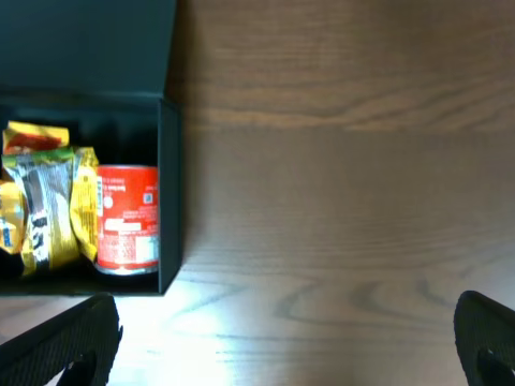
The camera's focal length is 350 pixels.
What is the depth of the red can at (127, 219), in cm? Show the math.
Physical size ~ 10.1 cm
Opposite edges: (127, 166), (127, 275)
Size in the image = 275 - 166 = 109 px
Distance from the camera = focal length * physical size / size in the image = 350 * 10.1 / 109 = 32.4 cm
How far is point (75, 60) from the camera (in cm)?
30.0
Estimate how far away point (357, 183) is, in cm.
40.7
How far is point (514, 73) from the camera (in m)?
0.411
